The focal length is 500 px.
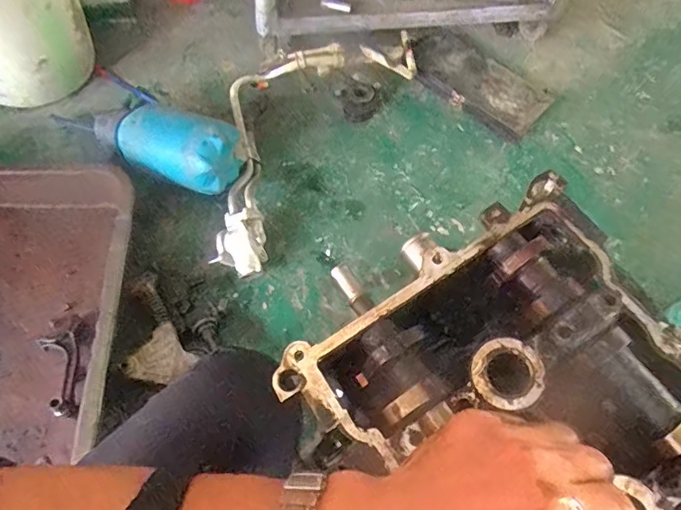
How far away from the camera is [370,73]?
3.494ft

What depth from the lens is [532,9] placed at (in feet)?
3.665

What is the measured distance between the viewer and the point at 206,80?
3.787 feet

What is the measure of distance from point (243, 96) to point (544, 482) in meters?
0.963

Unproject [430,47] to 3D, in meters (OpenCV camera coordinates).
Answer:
(0.203, -0.467, 1.127)

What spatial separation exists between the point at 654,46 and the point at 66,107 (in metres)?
1.357

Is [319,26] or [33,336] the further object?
[319,26]

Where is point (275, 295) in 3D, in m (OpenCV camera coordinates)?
(-0.115, 0.071, 0.880)

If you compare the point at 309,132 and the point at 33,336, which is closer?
the point at 33,336

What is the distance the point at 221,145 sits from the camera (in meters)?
0.881

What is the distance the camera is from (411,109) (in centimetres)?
109.0

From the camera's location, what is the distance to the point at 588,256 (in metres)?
0.312

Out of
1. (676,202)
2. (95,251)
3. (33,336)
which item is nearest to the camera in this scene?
(33,336)

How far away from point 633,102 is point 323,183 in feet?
2.437

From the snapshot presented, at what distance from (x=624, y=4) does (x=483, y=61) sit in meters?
0.469

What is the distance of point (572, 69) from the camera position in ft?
3.831

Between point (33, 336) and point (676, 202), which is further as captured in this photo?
point (676, 202)

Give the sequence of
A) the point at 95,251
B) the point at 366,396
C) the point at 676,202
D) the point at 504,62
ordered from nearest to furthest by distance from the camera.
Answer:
the point at 366,396, the point at 95,251, the point at 676,202, the point at 504,62

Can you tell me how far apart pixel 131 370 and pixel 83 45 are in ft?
2.384

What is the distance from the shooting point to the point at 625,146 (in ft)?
3.565

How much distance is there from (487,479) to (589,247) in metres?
0.169

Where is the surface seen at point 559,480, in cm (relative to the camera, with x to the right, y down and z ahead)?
(9.0, 9.3, 20.6)

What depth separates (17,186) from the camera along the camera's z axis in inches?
34.72
